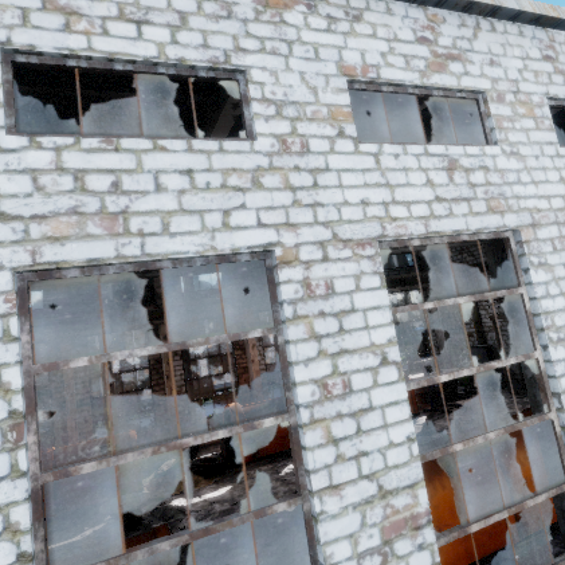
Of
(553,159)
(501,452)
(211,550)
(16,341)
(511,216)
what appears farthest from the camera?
(211,550)

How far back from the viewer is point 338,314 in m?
5.72

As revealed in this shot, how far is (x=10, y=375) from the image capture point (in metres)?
4.23

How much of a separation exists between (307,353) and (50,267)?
3.12m

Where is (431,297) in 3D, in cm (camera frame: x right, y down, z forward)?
(1001, 91, 2912)

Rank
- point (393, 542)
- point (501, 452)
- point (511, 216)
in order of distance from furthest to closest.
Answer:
point (501, 452)
point (511, 216)
point (393, 542)

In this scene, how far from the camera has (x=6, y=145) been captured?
448 centimetres

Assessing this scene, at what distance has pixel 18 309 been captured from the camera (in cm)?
441

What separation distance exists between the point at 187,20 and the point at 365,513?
671cm

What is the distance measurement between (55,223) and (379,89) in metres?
5.15

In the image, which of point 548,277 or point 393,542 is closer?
point 393,542

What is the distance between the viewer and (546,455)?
26.5 ft

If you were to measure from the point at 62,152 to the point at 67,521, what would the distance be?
15675 mm

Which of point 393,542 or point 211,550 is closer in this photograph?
point 393,542

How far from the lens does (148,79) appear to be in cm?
831

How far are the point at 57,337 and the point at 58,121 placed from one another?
1334cm

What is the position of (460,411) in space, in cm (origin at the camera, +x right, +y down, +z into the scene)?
(881, 629, 2172)

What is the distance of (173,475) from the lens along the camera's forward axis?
1756cm

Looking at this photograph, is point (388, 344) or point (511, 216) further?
point (511, 216)

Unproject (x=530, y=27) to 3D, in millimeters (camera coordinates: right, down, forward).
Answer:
(4934, -5082, 8324)

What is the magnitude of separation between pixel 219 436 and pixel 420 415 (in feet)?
63.5

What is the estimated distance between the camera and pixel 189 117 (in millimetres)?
10315

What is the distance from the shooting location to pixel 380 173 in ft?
20.8
